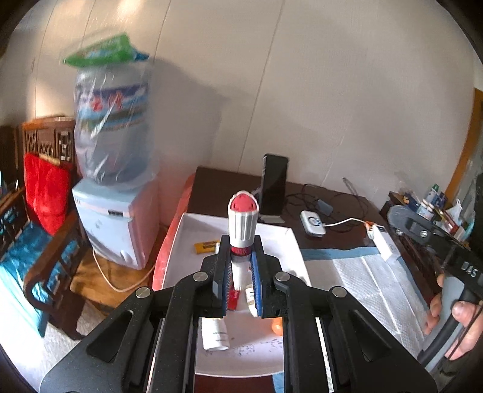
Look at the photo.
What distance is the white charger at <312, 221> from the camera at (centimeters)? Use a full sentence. The range from the camera to the white charger at <312, 221> is 51.2 cm.
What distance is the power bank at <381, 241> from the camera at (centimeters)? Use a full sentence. The range from the camera to the power bank at <381, 241> is 48.1 cm.
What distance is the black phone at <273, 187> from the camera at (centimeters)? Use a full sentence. The range from the camera to the black phone at <273, 187> is 48.7 cm.
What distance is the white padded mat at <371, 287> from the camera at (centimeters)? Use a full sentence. The range from the camera to the white padded mat at <371, 287> is 35.3 cm.
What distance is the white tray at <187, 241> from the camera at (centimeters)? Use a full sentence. The range from the camera to the white tray at <187, 241> is 37.0 cm.
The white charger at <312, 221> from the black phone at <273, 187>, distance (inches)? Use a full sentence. The distance separating the white charger at <312, 221> and the black phone at <273, 187> is roughly 6.3 in.
